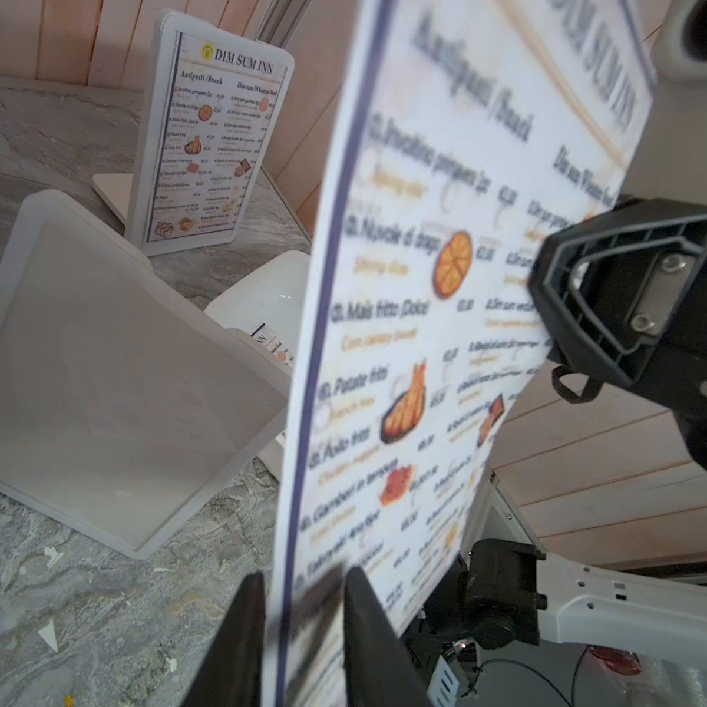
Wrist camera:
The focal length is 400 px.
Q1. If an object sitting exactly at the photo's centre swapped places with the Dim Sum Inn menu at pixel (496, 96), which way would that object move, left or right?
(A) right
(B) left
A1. A

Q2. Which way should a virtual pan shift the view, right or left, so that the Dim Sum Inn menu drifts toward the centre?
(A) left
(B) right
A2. B

